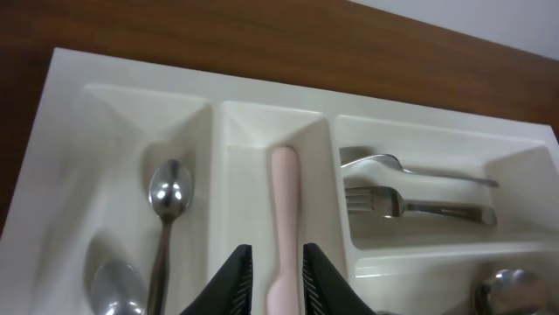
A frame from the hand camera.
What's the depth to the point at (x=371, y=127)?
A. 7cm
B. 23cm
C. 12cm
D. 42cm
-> B. 23cm
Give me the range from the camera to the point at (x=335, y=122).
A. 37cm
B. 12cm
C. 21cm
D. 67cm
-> C. 21cm
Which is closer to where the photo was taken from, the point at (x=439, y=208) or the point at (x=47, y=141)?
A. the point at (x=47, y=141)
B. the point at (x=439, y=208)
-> A. the point at (x=47, y=141)
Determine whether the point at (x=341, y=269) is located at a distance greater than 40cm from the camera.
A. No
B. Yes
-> A. No
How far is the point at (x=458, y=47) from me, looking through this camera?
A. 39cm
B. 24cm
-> A. 39cm
